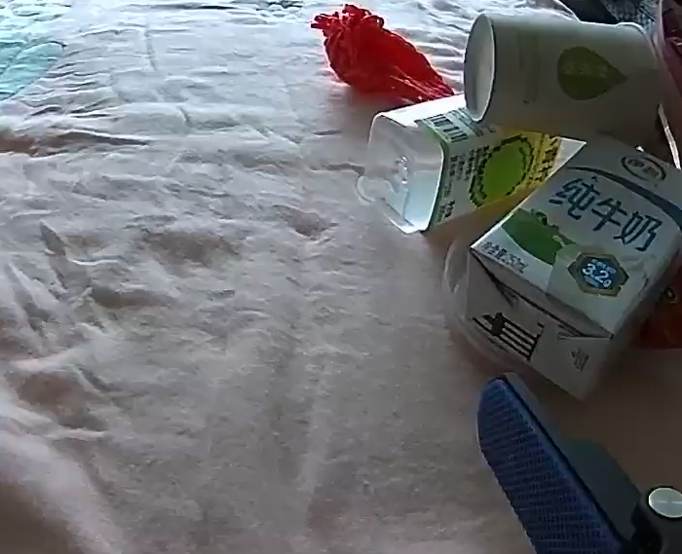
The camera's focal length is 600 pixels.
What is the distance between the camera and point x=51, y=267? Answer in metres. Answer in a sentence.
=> The depth of point x=51, y=267 is 0.27 m.
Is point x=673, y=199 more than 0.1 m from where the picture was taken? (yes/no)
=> Yes
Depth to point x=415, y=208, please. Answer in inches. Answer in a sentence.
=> The depth of point x=415, y=208 is 12 in.
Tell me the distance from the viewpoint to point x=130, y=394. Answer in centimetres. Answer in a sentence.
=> Point x=130, y=394 is at a depth of 22 cm.
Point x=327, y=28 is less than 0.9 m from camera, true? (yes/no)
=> Yes
